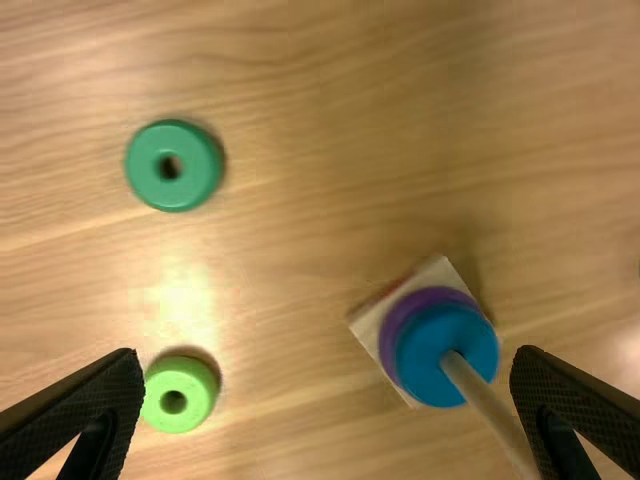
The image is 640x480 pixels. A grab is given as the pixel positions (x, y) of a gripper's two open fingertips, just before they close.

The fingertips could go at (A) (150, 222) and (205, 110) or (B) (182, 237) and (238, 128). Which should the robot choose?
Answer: A

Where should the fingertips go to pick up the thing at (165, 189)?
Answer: [[176, 103], [179, 226]]

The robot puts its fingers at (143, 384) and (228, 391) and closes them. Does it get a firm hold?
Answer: Yes

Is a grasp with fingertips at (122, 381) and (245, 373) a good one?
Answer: Yes

